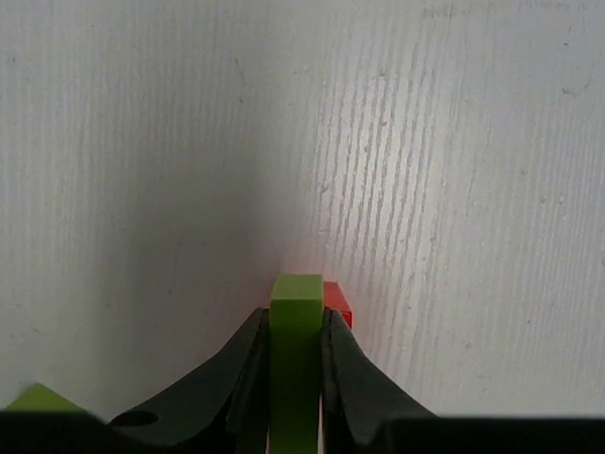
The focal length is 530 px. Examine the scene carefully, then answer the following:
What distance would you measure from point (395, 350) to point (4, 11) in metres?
0.196

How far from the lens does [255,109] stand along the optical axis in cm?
20.5

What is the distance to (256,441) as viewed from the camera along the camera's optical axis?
99 mm

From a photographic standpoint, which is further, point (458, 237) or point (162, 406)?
point (458, 237)

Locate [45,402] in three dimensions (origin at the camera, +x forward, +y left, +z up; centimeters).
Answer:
(20.9, 10.3, -7.0)

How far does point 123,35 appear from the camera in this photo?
20.1cm

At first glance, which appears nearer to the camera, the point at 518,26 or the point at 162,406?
the point at 162,406

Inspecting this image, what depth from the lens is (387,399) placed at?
0.084m

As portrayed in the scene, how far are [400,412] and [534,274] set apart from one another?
0.518 ft

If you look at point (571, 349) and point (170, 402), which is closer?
point (170, 402)

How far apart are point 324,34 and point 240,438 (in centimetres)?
16.3

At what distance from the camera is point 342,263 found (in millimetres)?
210

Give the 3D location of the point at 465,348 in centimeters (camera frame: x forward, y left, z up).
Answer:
(21.4, -6.8, -5.1)

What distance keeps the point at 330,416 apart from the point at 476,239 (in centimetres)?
14.9

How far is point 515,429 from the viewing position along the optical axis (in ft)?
0.108

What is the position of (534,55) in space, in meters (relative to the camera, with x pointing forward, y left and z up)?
(0.205, -0.090, 0.066)

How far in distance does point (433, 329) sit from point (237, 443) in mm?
152

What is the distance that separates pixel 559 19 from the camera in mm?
204

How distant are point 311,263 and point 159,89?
0.287 feet

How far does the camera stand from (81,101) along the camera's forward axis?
0.203 meters

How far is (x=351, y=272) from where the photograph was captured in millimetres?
211
